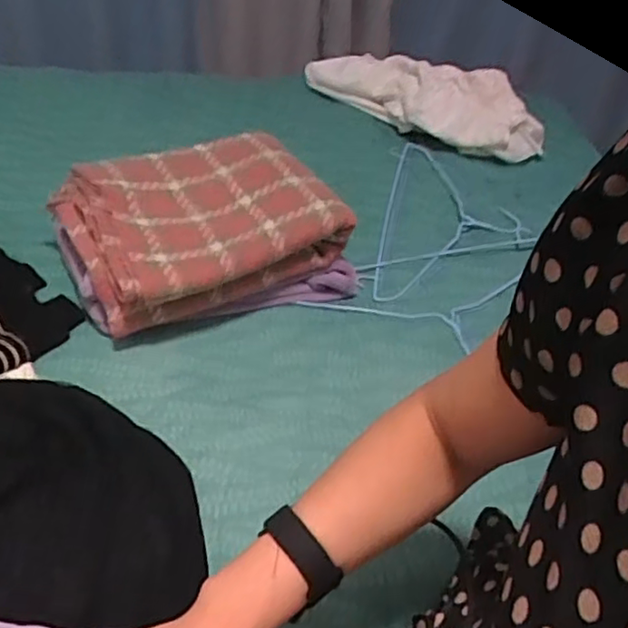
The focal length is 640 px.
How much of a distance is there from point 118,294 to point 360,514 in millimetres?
407

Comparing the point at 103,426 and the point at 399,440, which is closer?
the point at 399,440

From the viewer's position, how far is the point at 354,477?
440mm

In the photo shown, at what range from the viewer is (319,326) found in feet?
2.669

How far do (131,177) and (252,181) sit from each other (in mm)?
155

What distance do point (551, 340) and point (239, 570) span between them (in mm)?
256

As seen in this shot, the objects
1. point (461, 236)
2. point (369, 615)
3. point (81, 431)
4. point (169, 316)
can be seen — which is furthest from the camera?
point (461, 236)

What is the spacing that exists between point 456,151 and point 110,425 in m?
0.842

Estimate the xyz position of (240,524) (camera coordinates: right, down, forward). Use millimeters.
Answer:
(-70, 200, 610)

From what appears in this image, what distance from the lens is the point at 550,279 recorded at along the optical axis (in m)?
0.306

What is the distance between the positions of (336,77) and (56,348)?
0.834 m

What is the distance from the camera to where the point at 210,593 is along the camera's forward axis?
42.3 centimetres

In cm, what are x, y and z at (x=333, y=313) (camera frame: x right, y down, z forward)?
(2.5, -0.1, 83.4)

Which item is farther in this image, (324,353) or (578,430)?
(324,353)

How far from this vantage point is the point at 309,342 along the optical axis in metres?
0.789

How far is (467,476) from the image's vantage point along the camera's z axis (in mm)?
461

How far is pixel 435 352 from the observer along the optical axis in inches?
31.78

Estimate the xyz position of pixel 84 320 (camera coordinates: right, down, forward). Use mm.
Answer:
(-280, 8, 786)

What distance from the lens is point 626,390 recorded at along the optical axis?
26.1 centimetres

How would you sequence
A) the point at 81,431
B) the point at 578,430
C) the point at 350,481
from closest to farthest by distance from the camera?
the point at 578,430, the point at 350,481, the point at 81,431

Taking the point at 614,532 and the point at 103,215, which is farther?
the point at 103,215

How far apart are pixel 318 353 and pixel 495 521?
1.034ft

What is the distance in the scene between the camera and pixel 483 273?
0.913 m
